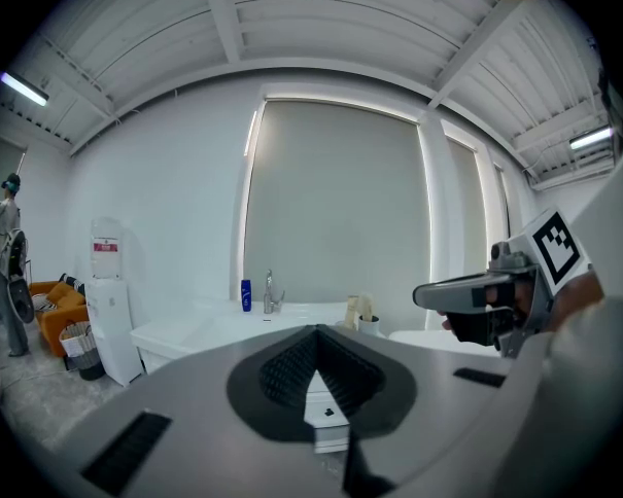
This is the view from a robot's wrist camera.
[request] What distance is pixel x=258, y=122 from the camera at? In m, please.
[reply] Roughly 1.050 meters from the viewpoint.
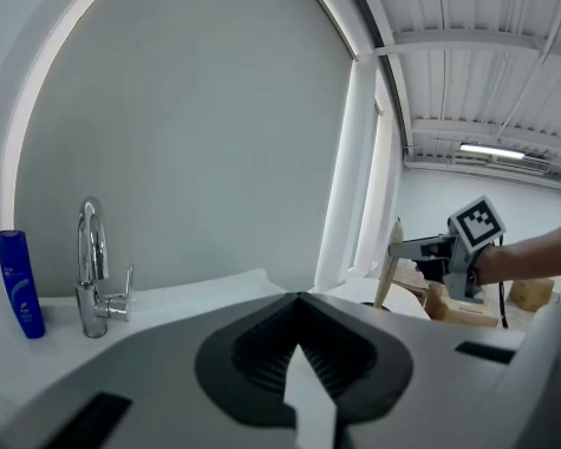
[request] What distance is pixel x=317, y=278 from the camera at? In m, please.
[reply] Roughly 1.401 meters from the viewpoint.
